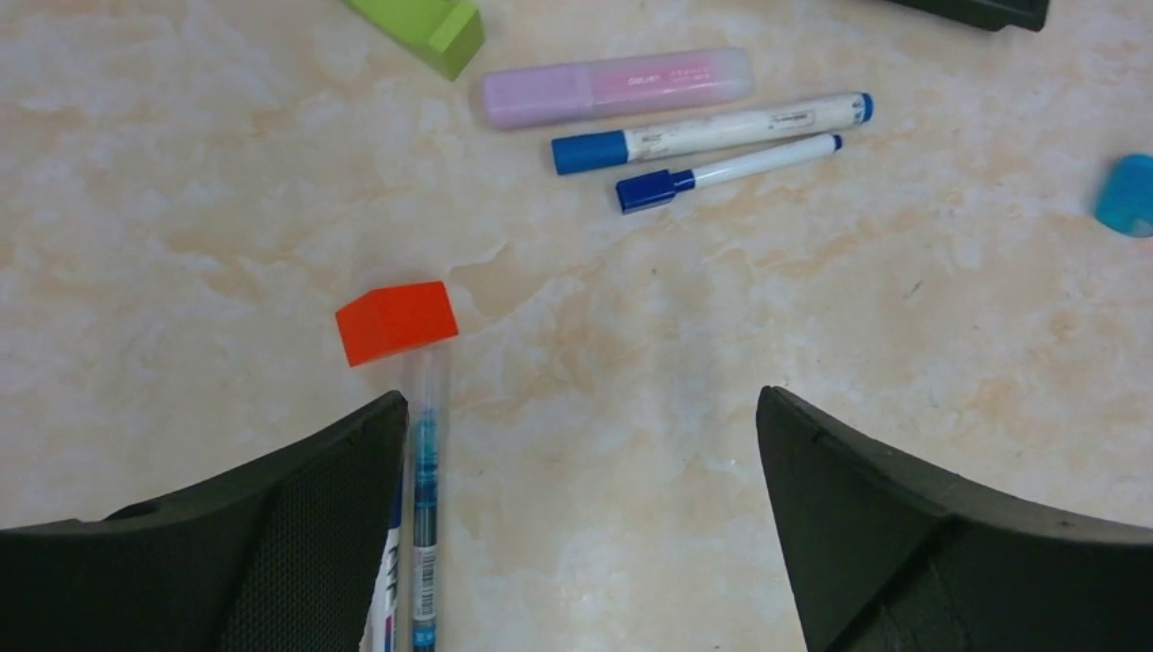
Measured point to point, the blue cap at [1126, 197] and the white pen at [582, 152] are 25 cm apart.
Judging from the image, the orange block at [397, 318] is about 5 cm long.
The camera is separated from the white pen at [582, 152] by 25 cm.
